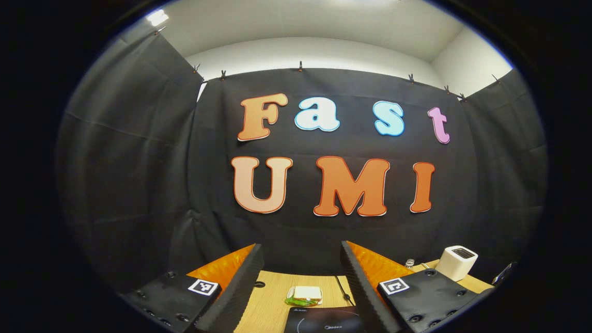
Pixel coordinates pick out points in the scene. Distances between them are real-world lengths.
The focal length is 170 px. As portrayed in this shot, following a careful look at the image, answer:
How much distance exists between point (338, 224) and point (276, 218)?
29.3 cm

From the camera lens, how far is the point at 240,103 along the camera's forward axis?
0.883 meters

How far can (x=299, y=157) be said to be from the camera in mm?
767

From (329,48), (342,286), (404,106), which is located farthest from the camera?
(329,48)

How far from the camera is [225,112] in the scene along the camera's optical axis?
88.2 centimetres

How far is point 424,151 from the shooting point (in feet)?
2.214

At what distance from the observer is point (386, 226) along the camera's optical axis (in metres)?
0.670

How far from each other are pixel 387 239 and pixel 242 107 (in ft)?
3.739

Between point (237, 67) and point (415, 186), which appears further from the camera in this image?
point (237, 67)

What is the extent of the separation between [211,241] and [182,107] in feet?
2.813

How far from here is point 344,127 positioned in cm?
76.5

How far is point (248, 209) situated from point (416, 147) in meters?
0.932

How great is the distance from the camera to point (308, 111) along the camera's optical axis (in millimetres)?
810

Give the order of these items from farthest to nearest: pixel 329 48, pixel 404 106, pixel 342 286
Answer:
pixel 329 48, pixel 404 106, pixel 342 286

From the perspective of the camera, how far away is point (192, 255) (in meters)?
0.591

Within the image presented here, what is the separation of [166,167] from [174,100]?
426mm

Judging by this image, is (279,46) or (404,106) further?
(279,46)

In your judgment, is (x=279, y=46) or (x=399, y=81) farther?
(x=279, y=46)

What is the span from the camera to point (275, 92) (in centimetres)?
88.1

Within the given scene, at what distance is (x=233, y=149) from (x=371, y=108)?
775 millimetres

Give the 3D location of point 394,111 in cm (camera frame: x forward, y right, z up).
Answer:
(74.2, 53.9, 34.5)

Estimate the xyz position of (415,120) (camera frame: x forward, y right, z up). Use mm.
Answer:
(716, 666, 303)

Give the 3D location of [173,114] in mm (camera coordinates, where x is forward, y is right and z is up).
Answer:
(652, -646, 318)
